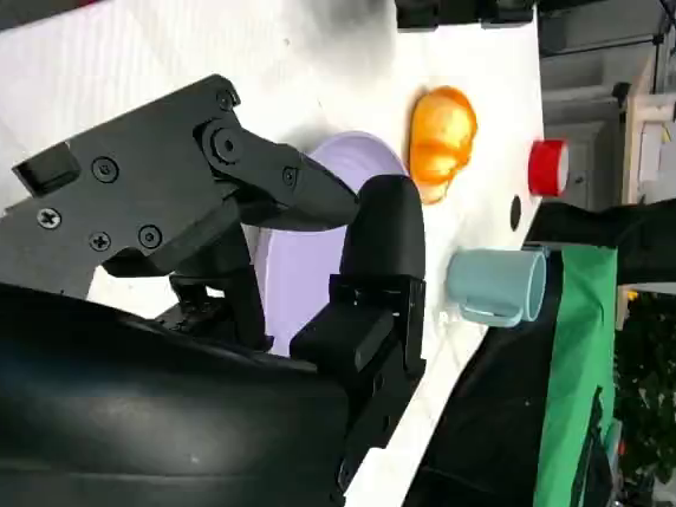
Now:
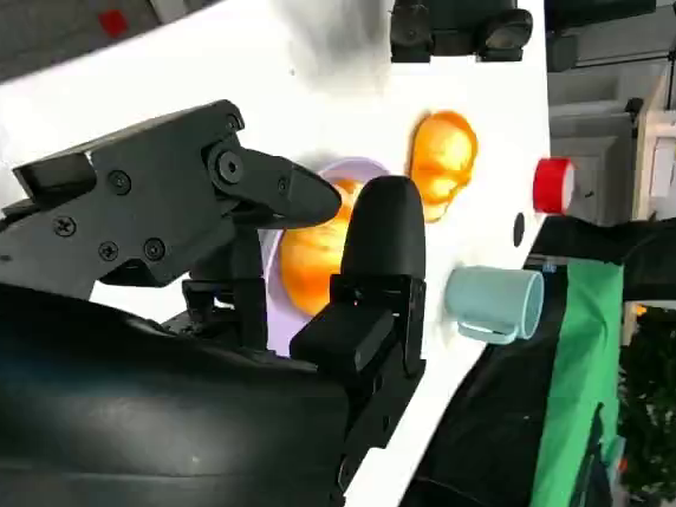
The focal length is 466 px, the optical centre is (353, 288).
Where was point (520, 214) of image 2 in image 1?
[516, 197]
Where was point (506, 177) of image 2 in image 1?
[502, 159]
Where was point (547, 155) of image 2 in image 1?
[541, 136]
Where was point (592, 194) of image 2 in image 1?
[582, 180]
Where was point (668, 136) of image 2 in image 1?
[655, 120]
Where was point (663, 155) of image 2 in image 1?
[650, 139]
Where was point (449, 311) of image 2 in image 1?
[451, 295]
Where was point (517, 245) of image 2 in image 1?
[514, 228]
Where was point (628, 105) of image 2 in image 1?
[614, 90]
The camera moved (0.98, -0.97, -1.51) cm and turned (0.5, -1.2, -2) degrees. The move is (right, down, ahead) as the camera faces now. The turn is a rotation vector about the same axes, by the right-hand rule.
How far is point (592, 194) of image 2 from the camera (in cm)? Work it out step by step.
In image 1: (582, 180)
Lens distortion: small
Without the rotation = (582, 180) rotated by (-0.5, 1.2, 2) degrees = (597, 191)
Disparity in x = 597 - 592 = 5 px, too small to triangulate
Depth by eye ≈ 209.6 cm
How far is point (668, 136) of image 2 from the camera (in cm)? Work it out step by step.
In image 1: (655, 120)
Lens distortion: small
Without the rotation = (655, 120) rotated by (-0.5, 1.2, 2) degrees = (674, 133)
Disparity in x = 674 - 668 = 6 px, too small to triangulate
Depth by eye ≈ 190.3 cm
